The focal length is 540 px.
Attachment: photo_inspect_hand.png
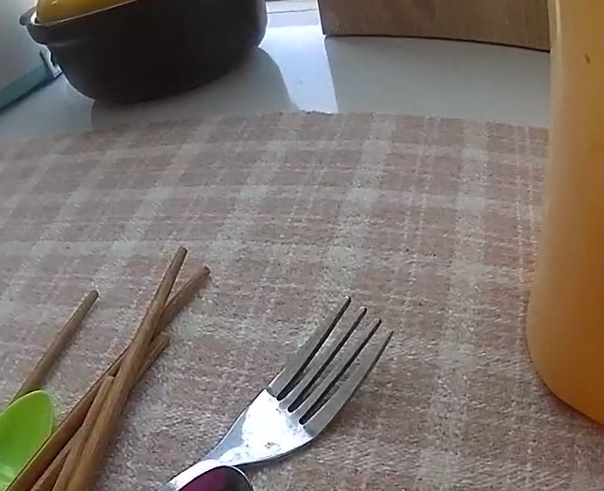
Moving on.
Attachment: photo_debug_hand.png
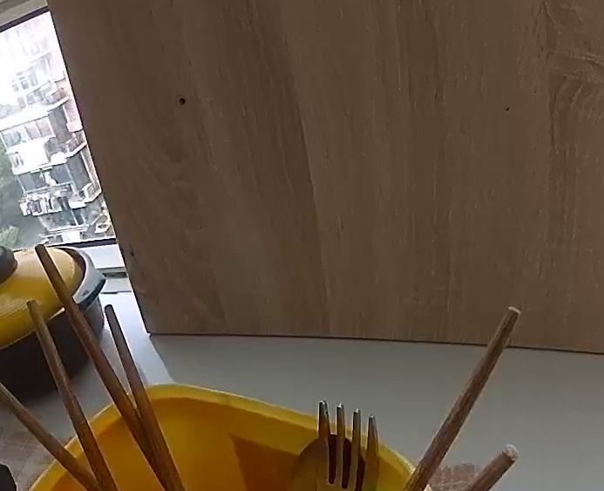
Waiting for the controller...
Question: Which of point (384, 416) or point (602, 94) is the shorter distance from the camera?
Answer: point (602, 94)

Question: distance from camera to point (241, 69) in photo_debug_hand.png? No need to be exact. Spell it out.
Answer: three hundred sixty millimetres

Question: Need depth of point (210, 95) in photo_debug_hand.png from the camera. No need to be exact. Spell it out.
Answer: three hundred seventy-two millimetres

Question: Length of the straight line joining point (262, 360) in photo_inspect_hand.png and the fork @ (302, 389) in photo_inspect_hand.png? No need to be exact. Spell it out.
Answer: nineteen millimetres

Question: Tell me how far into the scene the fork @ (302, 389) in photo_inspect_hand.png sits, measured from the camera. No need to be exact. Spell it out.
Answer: one hundred sixty-one millimetres

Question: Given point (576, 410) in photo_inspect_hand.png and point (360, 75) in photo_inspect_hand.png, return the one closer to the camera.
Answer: point (576, 410) in photo_inspect_hand.png

